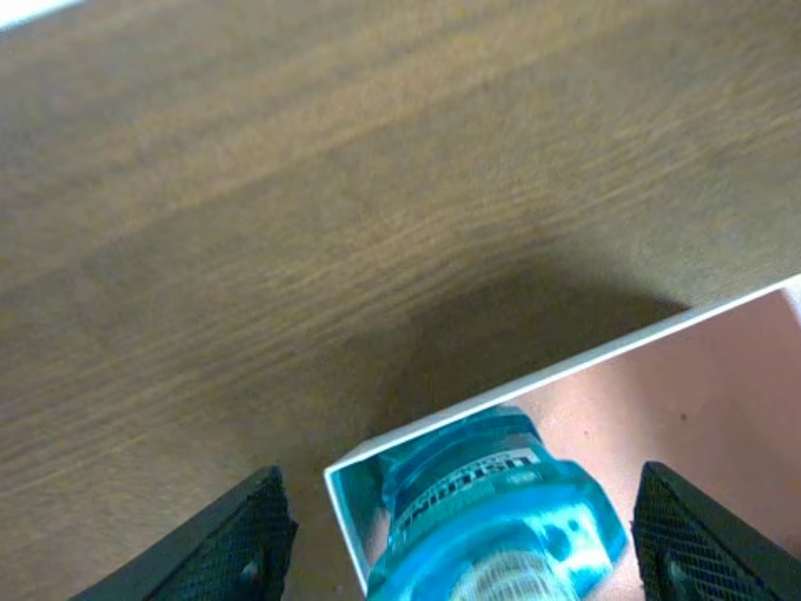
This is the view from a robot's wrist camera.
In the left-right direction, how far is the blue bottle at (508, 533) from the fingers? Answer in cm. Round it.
My estimate is 1 cm right.

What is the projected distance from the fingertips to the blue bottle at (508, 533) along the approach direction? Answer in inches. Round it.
Something like 1 in.

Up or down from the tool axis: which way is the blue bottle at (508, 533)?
It's down.

